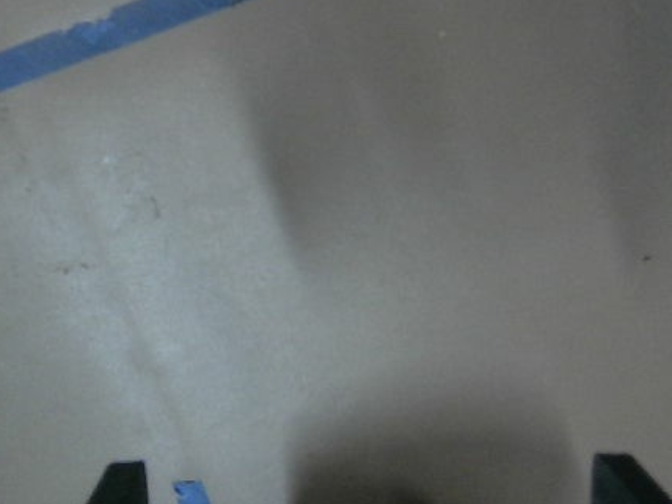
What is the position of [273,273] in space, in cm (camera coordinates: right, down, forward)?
(-1.8, 0.6, 21.3)

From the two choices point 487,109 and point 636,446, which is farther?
point 636,446

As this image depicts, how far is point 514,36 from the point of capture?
19.1cm

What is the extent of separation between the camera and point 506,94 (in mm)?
196

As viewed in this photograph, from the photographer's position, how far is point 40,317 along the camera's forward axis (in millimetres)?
218

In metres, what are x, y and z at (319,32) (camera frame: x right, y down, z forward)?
(-0.004, -0.058, 0.191)

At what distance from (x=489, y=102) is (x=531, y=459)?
11.2 cm

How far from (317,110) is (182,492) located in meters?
0.130

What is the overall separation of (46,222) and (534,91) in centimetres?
14.1

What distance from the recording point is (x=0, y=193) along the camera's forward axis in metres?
0.205

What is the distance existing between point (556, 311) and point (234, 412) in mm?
101

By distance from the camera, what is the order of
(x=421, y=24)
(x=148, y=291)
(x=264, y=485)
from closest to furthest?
(x=421, y=24) < (x=148, y=291) < (x=264, y=485)

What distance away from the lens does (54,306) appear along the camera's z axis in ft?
0.711

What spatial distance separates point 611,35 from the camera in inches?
7.50

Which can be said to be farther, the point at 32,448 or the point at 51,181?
the point at 32,448

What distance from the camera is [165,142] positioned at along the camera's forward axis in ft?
0.657

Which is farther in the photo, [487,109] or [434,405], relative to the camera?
[434,405]

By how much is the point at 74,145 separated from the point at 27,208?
2.4cm

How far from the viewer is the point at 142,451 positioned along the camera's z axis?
9.15 inches

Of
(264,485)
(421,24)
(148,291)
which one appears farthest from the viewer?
(264,485)

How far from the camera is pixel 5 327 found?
0.718 ft

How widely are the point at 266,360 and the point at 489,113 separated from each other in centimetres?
9.7

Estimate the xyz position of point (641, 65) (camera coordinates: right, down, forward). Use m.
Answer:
(0.080, -0.049, 0.193)
